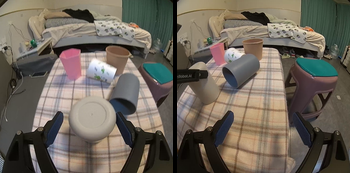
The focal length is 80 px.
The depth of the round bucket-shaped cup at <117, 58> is 9.6 inches.
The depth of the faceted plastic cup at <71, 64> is 9.5 inches.
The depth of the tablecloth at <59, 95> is 9.9 inches.
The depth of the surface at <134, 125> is 6.8 inches.
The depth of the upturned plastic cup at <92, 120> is 3.7 inches.
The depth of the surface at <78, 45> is 58.6 inches.
